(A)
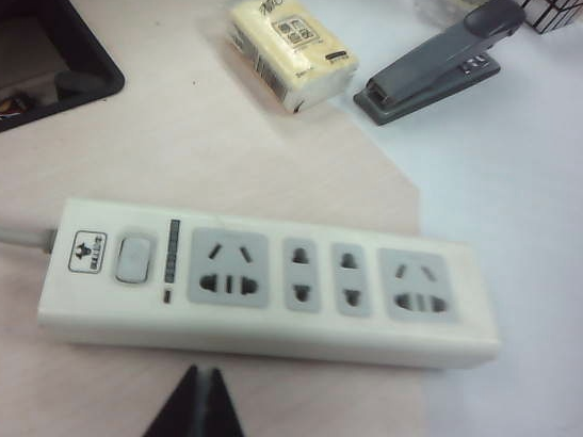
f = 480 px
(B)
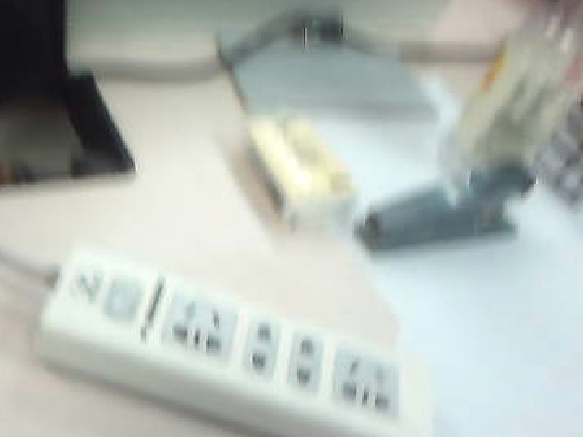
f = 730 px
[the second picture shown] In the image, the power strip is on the left.
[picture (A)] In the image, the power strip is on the left.
